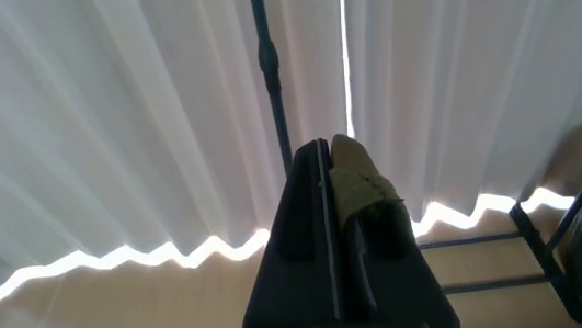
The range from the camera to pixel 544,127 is 104.3 cm.
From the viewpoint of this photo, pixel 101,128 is 100.6 cm away.
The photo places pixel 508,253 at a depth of 116.9 cm.
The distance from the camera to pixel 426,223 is 130.5 cm.
